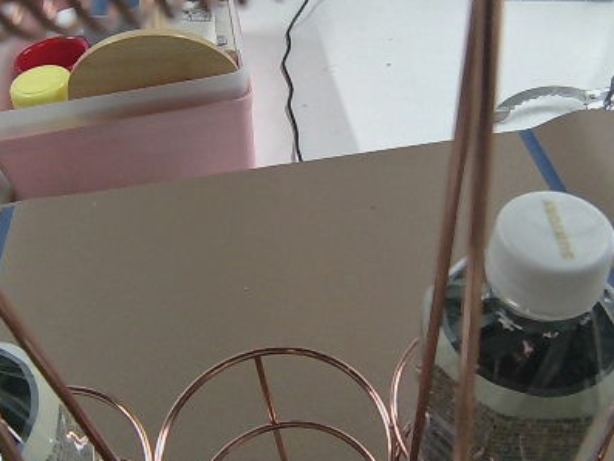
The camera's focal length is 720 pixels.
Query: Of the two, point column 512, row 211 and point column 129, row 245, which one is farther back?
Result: point column 129, row 245
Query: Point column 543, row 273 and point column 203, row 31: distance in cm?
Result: roughly 59.1 centimetres
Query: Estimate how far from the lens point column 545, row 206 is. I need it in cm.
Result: roughly 18.9 centimetres
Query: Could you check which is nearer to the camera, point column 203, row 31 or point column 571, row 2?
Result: point column 203, row 31
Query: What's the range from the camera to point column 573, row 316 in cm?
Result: roughly 18.6 centimetres
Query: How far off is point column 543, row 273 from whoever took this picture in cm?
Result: roughly 17.6 centimetres
